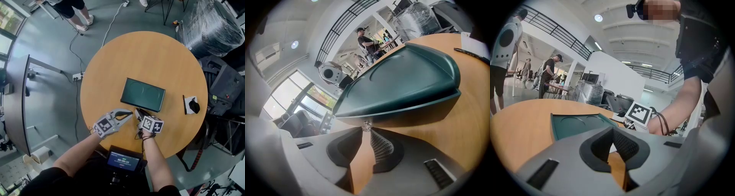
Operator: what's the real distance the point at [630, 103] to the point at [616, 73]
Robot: Estimated: 7.4 feet.
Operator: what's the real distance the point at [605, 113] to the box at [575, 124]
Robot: Estimated: 1.7 feet.
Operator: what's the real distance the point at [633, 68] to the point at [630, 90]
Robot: Estimated: 11.7 feet.
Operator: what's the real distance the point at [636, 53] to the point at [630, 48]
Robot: Estimated: 3.3 feet.
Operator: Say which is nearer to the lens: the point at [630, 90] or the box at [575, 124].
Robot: That would be the box at [575, 124].
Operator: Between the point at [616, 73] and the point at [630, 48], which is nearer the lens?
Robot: The point at [616, 73].
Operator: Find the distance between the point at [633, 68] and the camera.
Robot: Somewhere near 17.3 feet.
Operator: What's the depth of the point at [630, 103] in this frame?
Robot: 6.7 feet.
